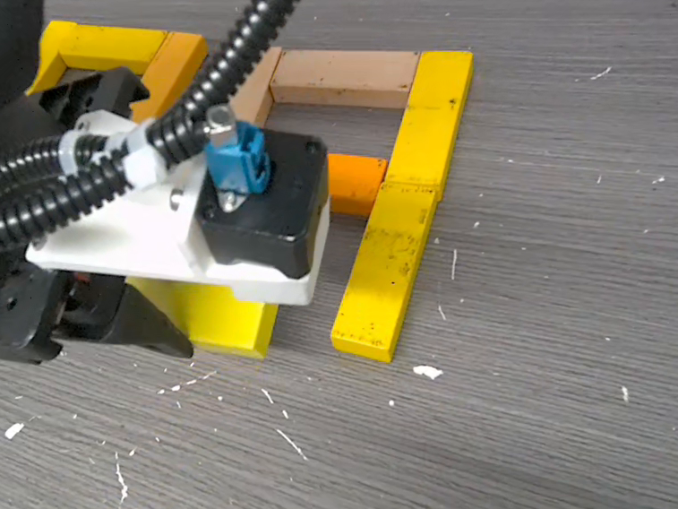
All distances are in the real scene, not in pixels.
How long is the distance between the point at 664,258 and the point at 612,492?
0.337 feet

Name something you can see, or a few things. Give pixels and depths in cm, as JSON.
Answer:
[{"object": "tan plank", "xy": [342, 78], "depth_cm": 36.7}, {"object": "short orange block", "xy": [356, 183], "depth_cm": 33.0}]

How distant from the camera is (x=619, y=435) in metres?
0.256

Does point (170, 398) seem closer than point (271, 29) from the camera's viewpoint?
No

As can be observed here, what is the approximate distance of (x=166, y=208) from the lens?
16.6cm

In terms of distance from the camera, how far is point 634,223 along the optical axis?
30.2 cm

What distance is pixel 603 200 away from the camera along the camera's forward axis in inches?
12.24

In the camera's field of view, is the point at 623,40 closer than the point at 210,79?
No

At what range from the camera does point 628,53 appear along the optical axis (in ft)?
1.154

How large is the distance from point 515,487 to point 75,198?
8.02 inches

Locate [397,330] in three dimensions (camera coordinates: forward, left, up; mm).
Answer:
(288, -25, -34)

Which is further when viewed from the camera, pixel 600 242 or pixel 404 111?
pixel 404 111

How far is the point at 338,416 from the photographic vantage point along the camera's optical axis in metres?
0.281

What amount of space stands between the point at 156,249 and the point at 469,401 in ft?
0.541

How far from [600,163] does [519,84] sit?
0.064m

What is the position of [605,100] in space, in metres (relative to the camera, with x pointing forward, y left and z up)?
(0.339, -0.134, 0.072)

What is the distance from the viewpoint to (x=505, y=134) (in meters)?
0.342

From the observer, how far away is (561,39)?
14.43 inches
